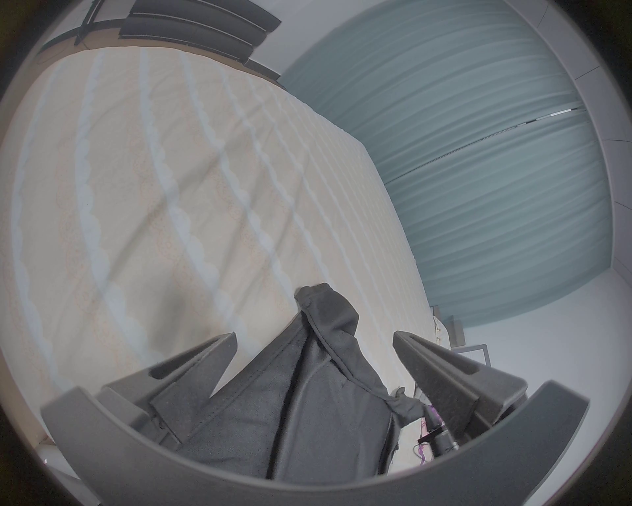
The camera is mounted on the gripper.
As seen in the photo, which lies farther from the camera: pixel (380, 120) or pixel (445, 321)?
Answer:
pixel (445, 321)
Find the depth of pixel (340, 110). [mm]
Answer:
1261
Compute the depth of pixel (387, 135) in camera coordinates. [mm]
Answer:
1169
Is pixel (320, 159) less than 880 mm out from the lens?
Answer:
Yes
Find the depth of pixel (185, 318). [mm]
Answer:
108
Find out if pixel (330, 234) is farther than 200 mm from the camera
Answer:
Yes
